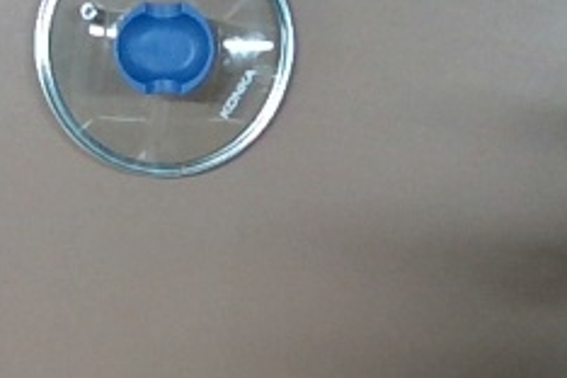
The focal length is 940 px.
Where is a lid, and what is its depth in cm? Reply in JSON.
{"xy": [163, 20], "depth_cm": 57.3}
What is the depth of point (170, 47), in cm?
57.6
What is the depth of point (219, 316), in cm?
67.6
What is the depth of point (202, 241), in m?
0.664
